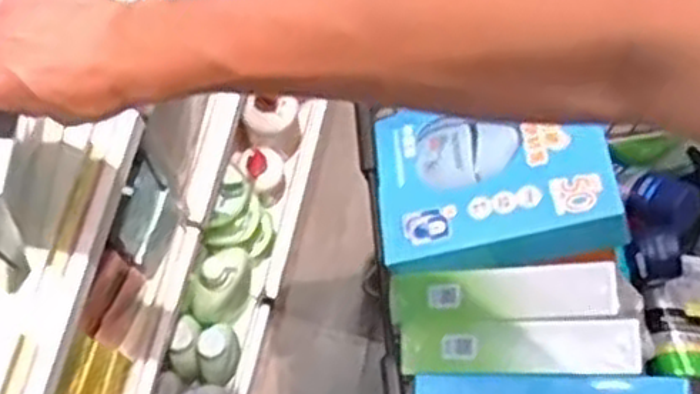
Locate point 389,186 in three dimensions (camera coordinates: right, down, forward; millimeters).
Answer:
(33, -9, 793)

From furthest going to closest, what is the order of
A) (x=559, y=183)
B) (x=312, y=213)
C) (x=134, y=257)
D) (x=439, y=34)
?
(x=312, y=213) → (x=134, y=257) → (x=559, y=183) → (x=439, y=34)

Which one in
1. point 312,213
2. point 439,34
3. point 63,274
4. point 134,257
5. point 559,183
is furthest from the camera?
point 312,213

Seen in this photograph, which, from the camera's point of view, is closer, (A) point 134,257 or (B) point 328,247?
(A) point 134,257

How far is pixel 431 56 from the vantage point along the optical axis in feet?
1.24

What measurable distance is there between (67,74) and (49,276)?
0.23m

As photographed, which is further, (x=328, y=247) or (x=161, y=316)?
(x=328, y=247)

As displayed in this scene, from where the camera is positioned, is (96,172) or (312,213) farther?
(312,213)

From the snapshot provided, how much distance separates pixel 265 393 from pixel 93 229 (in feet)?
2.53

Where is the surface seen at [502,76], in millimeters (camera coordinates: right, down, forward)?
(59, -47, 371)

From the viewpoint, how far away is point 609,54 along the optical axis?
0.34 meters

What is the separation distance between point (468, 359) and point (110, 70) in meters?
0.36

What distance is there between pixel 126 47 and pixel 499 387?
1.227 ft

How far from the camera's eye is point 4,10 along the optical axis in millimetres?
468

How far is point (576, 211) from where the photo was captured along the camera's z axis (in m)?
0.73

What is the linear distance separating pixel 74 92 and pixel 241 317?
2.751 feet

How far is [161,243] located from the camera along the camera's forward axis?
37.46 inches

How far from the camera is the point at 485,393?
27.07 inches

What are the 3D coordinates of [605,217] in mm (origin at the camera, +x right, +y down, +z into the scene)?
(190, 15, 721)

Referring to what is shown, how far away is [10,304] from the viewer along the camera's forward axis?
0.64 meters

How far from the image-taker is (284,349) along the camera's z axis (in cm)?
142.4

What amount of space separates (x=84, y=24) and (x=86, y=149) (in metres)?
0.22

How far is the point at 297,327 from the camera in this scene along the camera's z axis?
143.7cm
